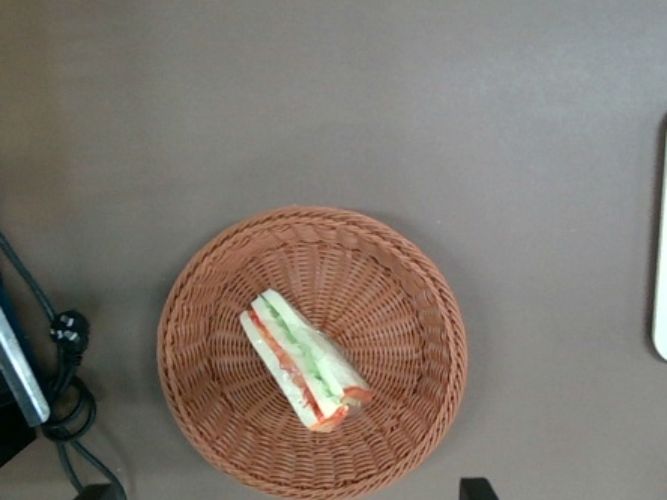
Where along the depth axis is the point at (358,75), counting from the camera? I need it in centimetres.
roughly 55.7 cm
what depth is the point at (546,215) at
I need it in centimetres.
roughly 56.2 cm
How far away from the viewer does the point at (422,349) sit? I need it in centimetres.
roughly 57.7 cm
Could you estimate how far the point at (341,265) is from the camera? I need it in centimetres.
roughly 57.7 cm
